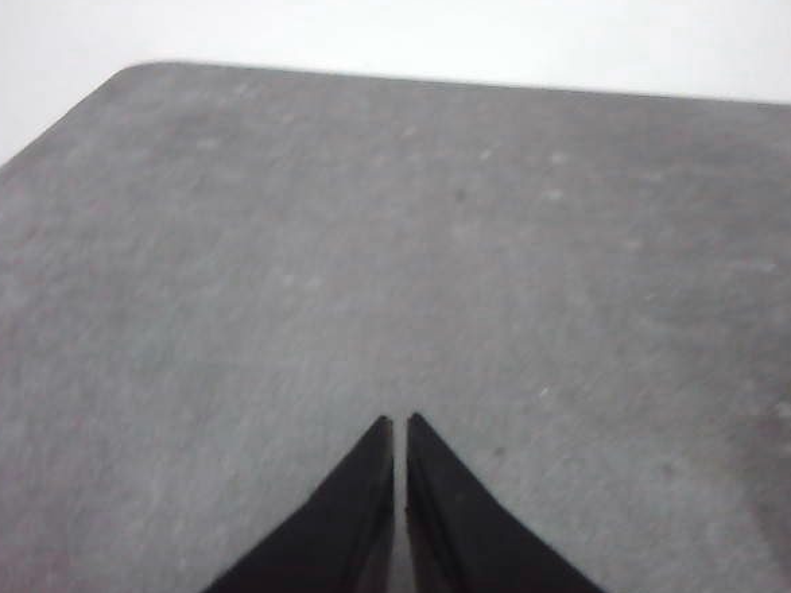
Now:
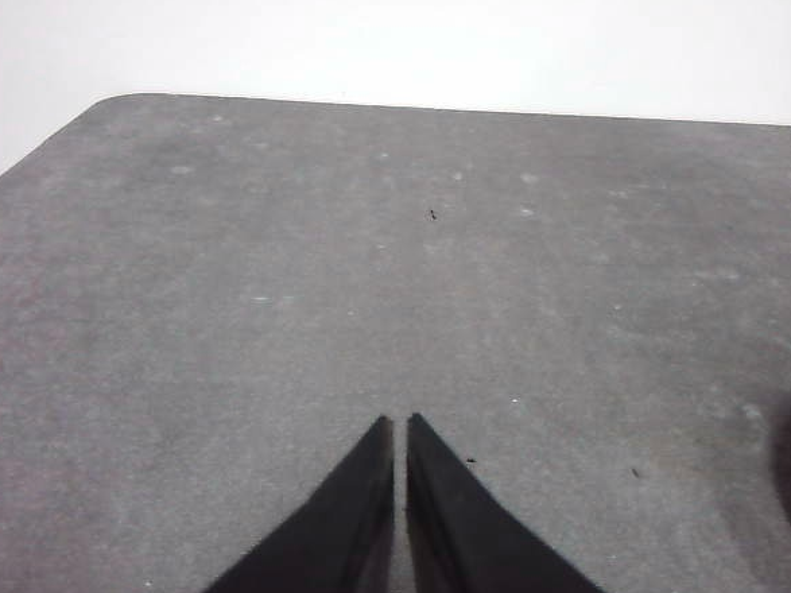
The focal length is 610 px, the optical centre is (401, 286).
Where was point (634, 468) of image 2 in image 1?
[665, 464]
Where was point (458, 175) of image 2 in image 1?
[486, 154]
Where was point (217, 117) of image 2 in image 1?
[241, 88]
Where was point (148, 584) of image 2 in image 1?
[180, 566]
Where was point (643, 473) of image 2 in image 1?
[674, 470]
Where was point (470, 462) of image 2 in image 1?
[499, 454]
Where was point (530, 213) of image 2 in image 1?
[560, 196]
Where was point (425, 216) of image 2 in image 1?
[452, 196]
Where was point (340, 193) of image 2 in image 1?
[366, 170]
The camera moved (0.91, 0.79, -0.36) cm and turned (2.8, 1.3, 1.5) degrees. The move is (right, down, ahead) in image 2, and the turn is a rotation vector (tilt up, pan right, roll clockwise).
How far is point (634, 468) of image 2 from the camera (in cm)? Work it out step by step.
Same point in image 1: (665, 464)
Lens distortion: small
With the camera's turn undone = (665, 464) rotated by (-2.8, -1.3, -1.5) degrees = (658, 488)
Parallax in x = 658 - 634 = 24 px
Pixels from centre = 658 - 401 = 257 px
Depth = (focal length * move right - pixels from centre * move ahead) / parallax = (610 * 0.91 - 257 * (-0.36)) / 24 = (555.1 - (-92.52)) / 24 = 647.62 / 24 = 27.0 cm
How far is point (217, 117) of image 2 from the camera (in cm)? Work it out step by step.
Same point in image 1: (241, 88)
Lens distortion: small
With the camera's turn undone = (241, 88) rotated by (-2.8, -1.3, -1.5) degrees = (224, 124)
Parallax in x = 224 - 217 = 7 px, too small to triangulate
Estimated depth ≈ 63.6 cm
